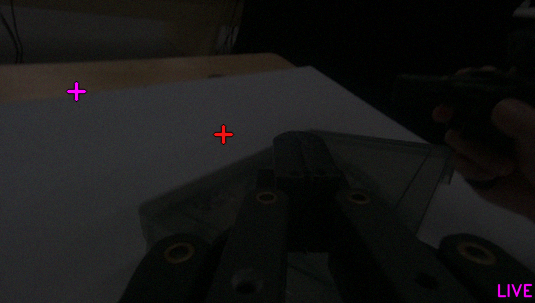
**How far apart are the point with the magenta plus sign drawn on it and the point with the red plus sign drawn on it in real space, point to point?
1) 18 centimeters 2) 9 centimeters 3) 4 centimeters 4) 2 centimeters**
1

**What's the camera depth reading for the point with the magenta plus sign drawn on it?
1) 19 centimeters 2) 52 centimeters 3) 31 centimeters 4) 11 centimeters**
3

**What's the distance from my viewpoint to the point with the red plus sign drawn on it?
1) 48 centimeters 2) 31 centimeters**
2

